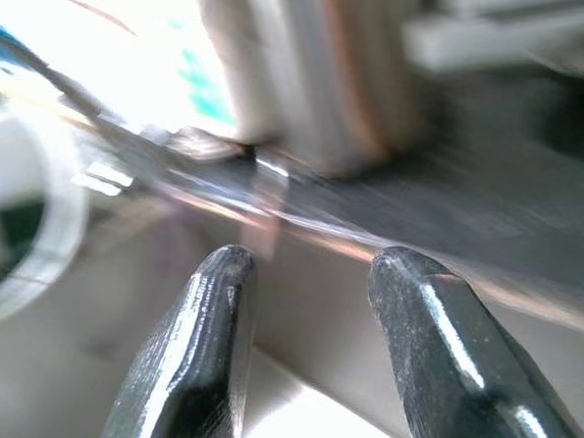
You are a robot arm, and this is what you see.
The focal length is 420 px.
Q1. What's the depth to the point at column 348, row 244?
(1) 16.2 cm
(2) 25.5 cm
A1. 2

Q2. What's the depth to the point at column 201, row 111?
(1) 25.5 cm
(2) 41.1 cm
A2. 2

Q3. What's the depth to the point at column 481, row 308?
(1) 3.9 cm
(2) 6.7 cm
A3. 2

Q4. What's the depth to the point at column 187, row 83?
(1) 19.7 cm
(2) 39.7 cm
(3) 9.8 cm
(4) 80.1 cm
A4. 2

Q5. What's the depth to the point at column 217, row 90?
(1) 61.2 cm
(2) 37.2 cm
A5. 2

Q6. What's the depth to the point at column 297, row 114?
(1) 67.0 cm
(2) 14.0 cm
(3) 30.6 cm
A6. 3

